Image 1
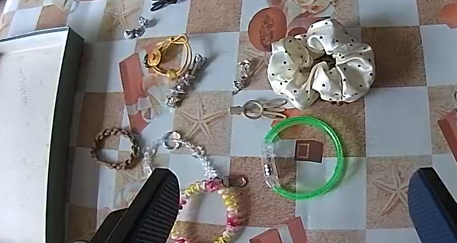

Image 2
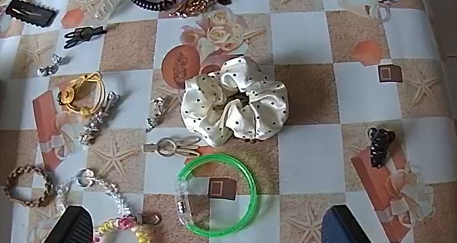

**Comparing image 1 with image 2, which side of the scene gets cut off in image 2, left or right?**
left

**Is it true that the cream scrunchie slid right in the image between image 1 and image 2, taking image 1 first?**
no

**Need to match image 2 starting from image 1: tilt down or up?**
up

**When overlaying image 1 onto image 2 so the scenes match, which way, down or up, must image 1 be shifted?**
down

